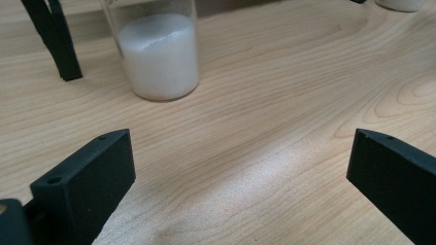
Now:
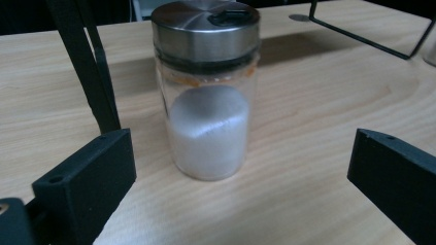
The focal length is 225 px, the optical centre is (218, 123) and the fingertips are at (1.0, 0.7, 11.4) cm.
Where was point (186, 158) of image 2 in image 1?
[138, 77]
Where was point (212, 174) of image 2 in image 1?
[165, 93]
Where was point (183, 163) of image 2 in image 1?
[137, 84]
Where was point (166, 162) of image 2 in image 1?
[124, 90]
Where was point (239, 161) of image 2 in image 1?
[191, 80]
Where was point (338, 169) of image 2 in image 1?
[283, 88]
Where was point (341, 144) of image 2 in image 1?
[289, 70]
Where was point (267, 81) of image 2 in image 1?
[226, 24]
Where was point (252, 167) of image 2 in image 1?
[204, 89]
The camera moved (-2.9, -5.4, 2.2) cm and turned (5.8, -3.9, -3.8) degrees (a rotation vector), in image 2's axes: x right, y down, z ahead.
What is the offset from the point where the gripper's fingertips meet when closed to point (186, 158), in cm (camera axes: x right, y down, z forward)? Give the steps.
In image 1: (138, 77)
Lens distortion: small
Without the rotation = (138, 77) rotated by (-5.8, 3.9, 3.8) degrees = (158, 97)
Shift in y = 97 - 158 = -61 px
Pixels from centre = 97 - 123 = -26 px
Depth = (focal length * move down - pixels from centre * move ahead) / shift = (225 * (-5.4) - (-26) * 2.2) / (-61) = (-1215 - (-57.2)) / (-61) = -1157.8 / (-61) = 19.0 cm
Right of the camera = (x - centre x) * depth / focal length = (186 - 218) * 19.0 / 225 = -2.7 cm
Down from the camera = (y - centre y) * depth / focal length = (158 - 123) * 19.0 / 225 = 3.0 cm
Offset = (right, down, depth) - fingertips = (-2.7, 3.0, 19.0) - (1.0, 0.7, 11.4) = (-3.7, 2.3, 7.6) cm
Is that point where the fingertips would close? no
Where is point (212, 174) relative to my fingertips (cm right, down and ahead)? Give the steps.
In image 1: (165, 93)
Lens distortion: small
Without the rotation = (165, 93) rotated by (-5.8, 3.9, 3.8) degrees = (183, 113)
Shift in y = 113 - 174 = -61 px
Pixels from centre = 113 - 123 = -10 px
Depth = (focal length * move down - pixels from centre * move ahead) / shift = (225 * (-5.4) - (-10) * 2.2) / (-61) = (-1215 - (-22)) / (-61) = -1193 / (-61) = 19.6 cm
Right of the camera = (x - centre x) * depth / focal length = (212 - 218) * 19.6 / 225 = -0.5 cm
Down from the camera = (y - centre y) * depth / focal length = (174 - 123) * 19.6 / 225 = 4.4 cm
Offset = (right, down, depth) - fingertips = (-0.5, 4.4, 19.6) - (1.0, 0.7, 11.4) = (-1.5, 3.7, 8.2) cm
Is that point where the fingertips would close? no
